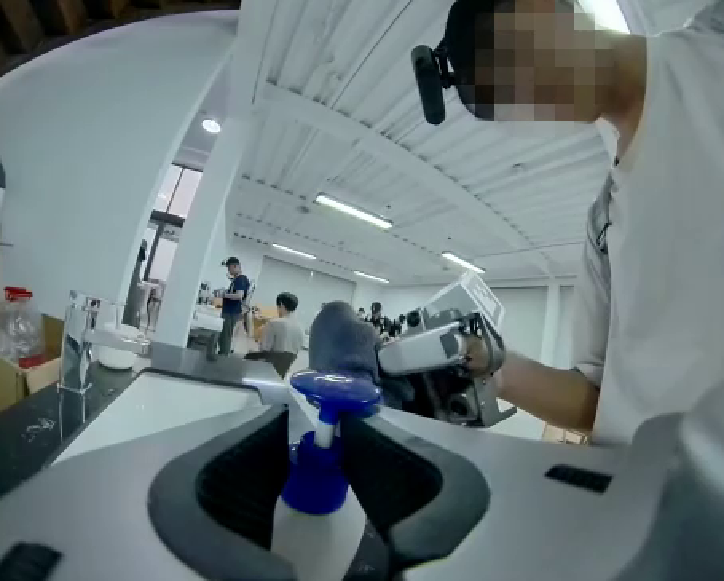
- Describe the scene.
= A gripper's dark jaws are around a blue nozzle-like top on a pale bottle, near a dark table with a clear glass on it. A person in a light shirt and a cap stands close by on the right, with a handheld device at their hand. Behind them is a large white room with strip lights on the ceiling and several other people.
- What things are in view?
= Gripper jaws, a blue pump or spray top, a clear glass, plastic bottles, people, ceiling lights
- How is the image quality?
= The room is brightly lit, but the image is a bit soft, with wide-angle distortion and a pixelated patch over one face.
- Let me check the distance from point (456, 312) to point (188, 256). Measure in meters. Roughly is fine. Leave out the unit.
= 1.9
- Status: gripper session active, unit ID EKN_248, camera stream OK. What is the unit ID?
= EKN_248
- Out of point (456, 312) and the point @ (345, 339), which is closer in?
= point @ (345, 339)
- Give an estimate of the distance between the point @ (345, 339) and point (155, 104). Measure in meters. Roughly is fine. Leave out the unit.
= 1.5
